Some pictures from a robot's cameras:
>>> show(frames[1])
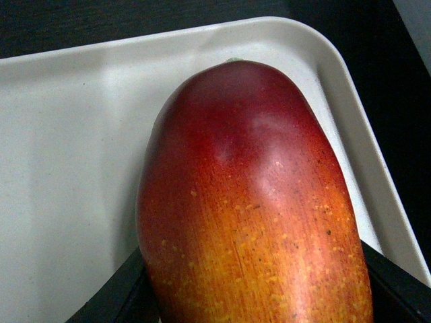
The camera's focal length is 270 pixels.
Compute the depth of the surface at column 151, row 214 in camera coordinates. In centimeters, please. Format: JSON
{"result_cm": 6.8}

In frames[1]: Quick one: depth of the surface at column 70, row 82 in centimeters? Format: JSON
{"result_cm": 12.3}

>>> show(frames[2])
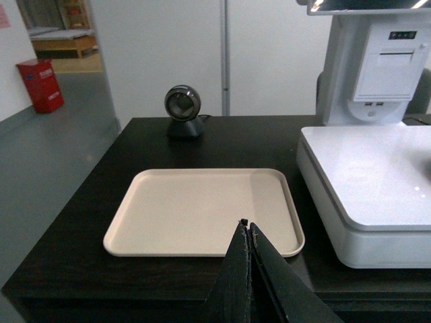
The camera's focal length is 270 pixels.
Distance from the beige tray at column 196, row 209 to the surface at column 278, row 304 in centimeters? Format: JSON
{"result_cm": 41.8}

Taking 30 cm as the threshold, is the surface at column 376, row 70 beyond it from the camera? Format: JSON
{"result": true}

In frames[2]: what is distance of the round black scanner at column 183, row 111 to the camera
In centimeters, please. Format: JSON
{"result_cm": 68.3}

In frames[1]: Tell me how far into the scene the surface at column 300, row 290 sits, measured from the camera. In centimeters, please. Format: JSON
{"result_cm": 5.7}

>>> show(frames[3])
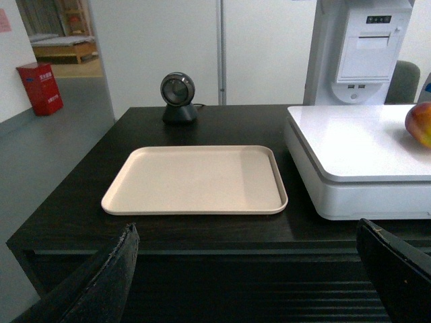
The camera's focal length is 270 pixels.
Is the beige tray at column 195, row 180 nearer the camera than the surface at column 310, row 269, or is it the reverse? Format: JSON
{"result": "surface at column 310, row 269"}

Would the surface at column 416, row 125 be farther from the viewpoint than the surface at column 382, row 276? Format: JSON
{"result": true}

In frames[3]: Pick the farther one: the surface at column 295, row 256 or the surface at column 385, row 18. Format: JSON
{"result": "surface at column 385, row 18"}

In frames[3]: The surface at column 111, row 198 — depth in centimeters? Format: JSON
{"result_cm": 45.6}

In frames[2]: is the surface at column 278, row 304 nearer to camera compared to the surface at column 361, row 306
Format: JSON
{"result": true}

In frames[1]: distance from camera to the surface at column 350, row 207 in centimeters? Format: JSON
{"result_cm": 6.9}

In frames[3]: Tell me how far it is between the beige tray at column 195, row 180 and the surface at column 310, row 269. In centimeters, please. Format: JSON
{"result_cm": 24.4}

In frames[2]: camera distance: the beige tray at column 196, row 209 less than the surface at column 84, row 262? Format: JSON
{"result": false}

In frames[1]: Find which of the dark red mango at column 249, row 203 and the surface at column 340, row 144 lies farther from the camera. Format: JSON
{"result": "surface at column 340, row 144"}

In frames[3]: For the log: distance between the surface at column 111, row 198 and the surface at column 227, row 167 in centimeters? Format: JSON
{"result_cm": 22.2}

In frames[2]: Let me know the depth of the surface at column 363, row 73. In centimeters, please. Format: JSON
{"result_cm": 52.7}

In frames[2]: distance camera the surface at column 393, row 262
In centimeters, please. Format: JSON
{"result_cm": 34.2}

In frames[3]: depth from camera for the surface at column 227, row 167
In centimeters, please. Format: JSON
{"result_cm": 53.8}

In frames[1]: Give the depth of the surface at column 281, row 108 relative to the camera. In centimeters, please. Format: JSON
{"result_cm": 7.1}

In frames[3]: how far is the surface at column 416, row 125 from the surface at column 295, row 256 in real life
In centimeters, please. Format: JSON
{"result_cm": 26.8}

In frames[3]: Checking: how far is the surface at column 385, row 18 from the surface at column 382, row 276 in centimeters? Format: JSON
{"result_cm": 62.2}

